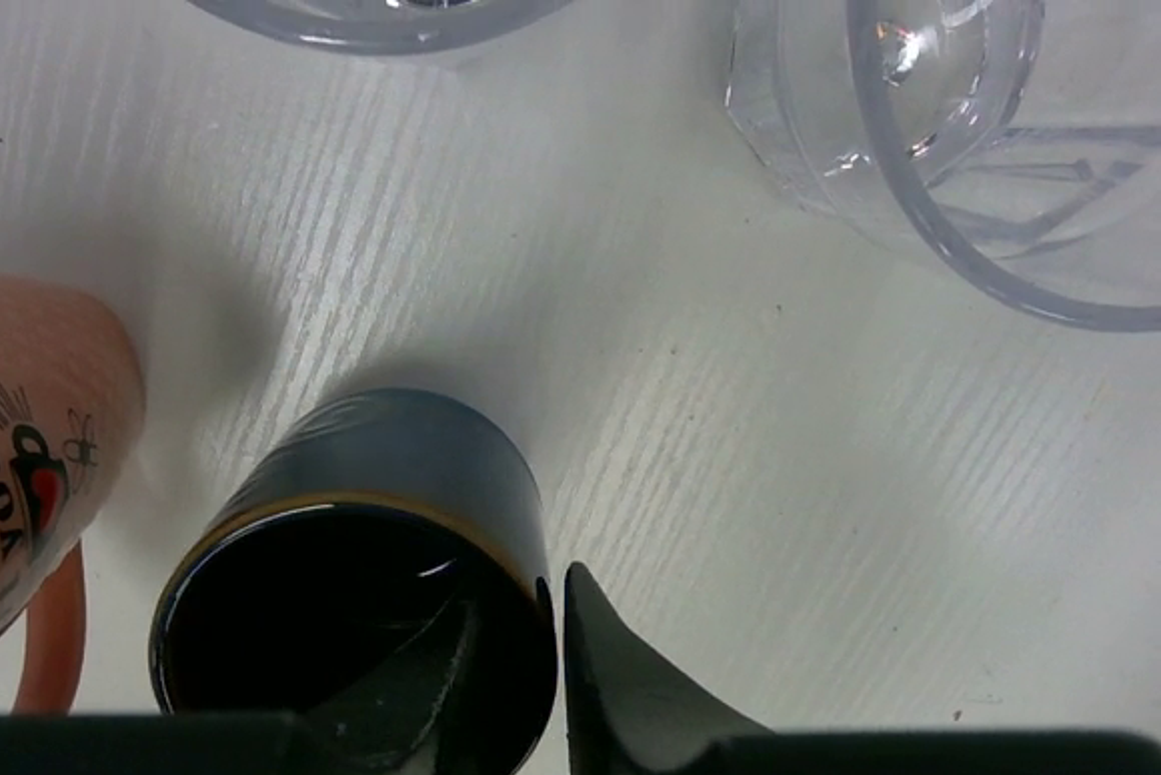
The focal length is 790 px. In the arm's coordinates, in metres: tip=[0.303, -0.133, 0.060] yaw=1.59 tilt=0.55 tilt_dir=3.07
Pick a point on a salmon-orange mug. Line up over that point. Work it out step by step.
Salmon-orange mug: at (11, 381)
Spot straight below the gripper: (522, 581)
Error right in the image ≈ -0.080 m
Error up in the image ≈ 0.043 m
Image right, in the arm's axes = (cos(yaw), sin(yaw)) = (cos(1.59), sin(1.59)) = (-0.019, 1.000)
Image up, in the arm's axes = (-sin(yaw), cos(yaw)) = (-1.000, -0.019)
Move = error right × image right + error up × image up = -0.080 × (-0.019, 1.000) + 0.043 × (-1.000, -0.019) = (-0.041, -0.081) m
Target = tip + move = (0.303, -0.133) + (-0.041, -0.081) = (0.262, -0.214) m
Distance to move = √((-0.041)² + (-0.081)²) = 0.091 m
Lined up already (within 0.02 m)? 0.091 ≥ 0.02, so no
